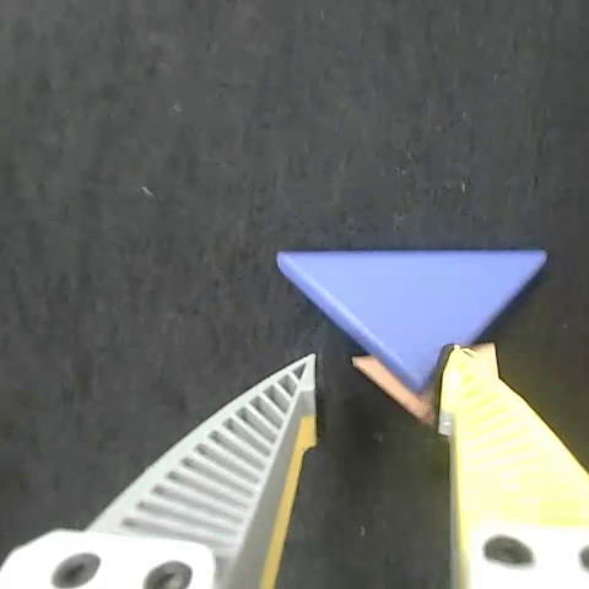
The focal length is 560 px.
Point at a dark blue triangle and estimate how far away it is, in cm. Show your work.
Position in the image: (412, 296)
Edge pixels: (411, 250), (411, 388)
Span in pixels = 388 − 250 = 138 px
True span ≈ 3.4 cm
Distance = focal length × true span / span in pixels = 560 × 3.4 / 138 = 13.8 cm
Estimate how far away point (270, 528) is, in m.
0.092
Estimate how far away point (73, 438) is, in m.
0.139
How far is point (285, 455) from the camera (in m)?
0.102
